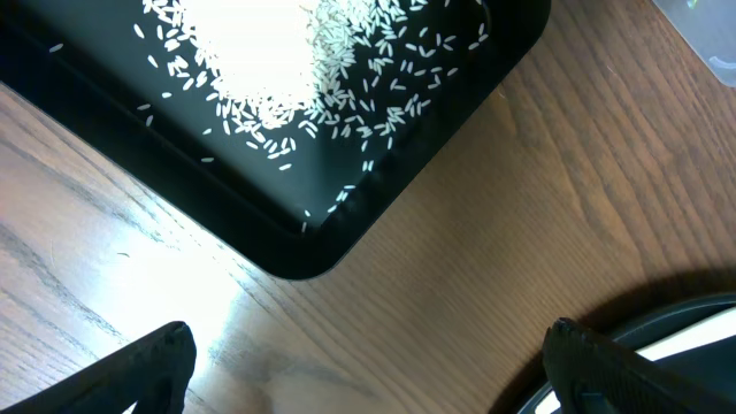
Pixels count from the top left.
Input: What left/right and up/down correction puts the shallow black tray near column 73, row 84 dead ahead of the jaws? In centimetres, please. Format: JSON Positive means right and up.
Output: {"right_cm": -14.0, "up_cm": 4.8}
Input: How far forward must the end effector still travel before its fingertips draw even with the shallow black tray near column 73, row 84? In centimetres, please. Format: JSON
Output: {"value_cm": 11.1}
